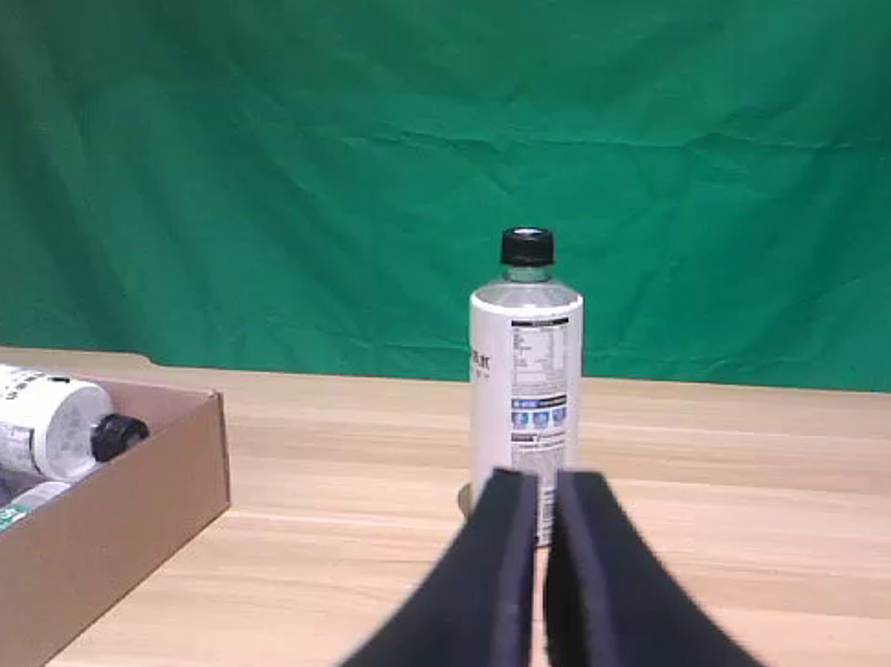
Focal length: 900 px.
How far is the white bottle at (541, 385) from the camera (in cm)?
52.5
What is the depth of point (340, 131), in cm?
103.7
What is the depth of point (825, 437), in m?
0.708
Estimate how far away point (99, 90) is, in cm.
104.3
